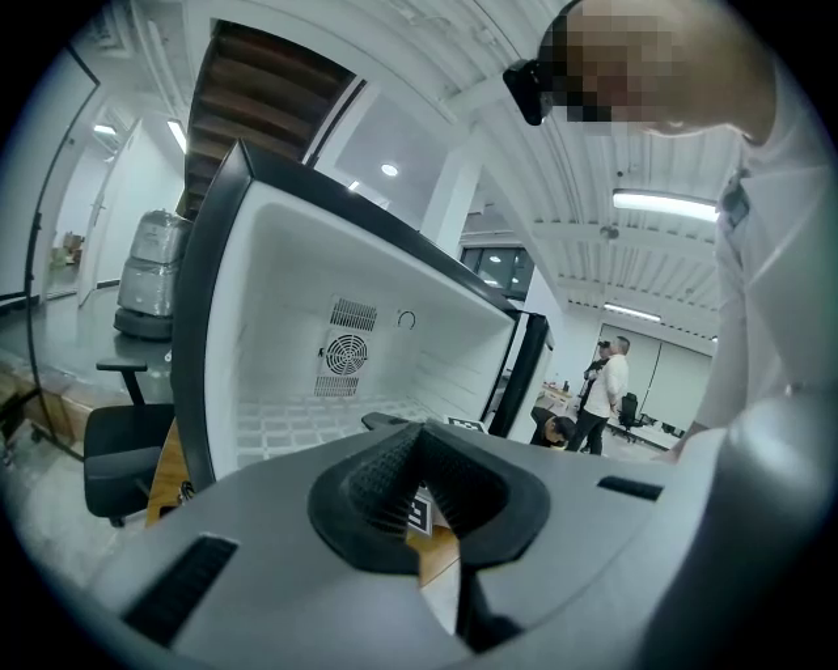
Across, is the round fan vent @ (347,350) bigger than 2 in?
Yes

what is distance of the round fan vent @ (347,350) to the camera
Around 36.5 cm

